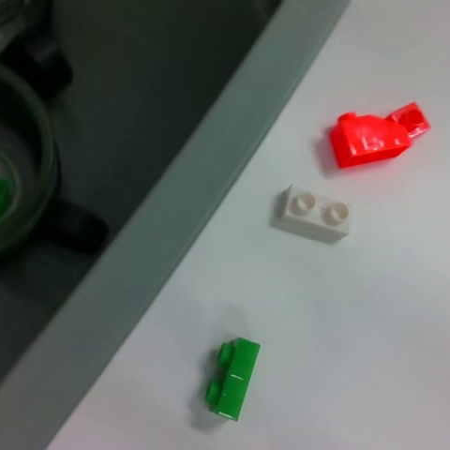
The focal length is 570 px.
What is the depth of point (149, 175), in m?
0.255
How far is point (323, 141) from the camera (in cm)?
28.0
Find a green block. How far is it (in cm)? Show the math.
Position in the image: (232, 377)
Edges: (219, 415), (242, 338)
Span in pixels = √((242 − 219)² + (415 − 338)²) = 80 px
Physical span ≈ 3.1 cm
Depth = focal length × physical span / span in pixels = 570 × 3.1 / 80 = 22.1 cm
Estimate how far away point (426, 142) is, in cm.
28.9
